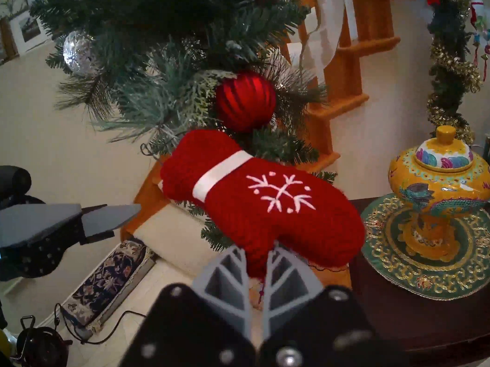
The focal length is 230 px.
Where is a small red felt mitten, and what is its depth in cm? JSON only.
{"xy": [262, 202], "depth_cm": 10.9}
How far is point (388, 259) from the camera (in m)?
0.36
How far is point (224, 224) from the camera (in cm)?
11.1
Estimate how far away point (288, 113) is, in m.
0.34
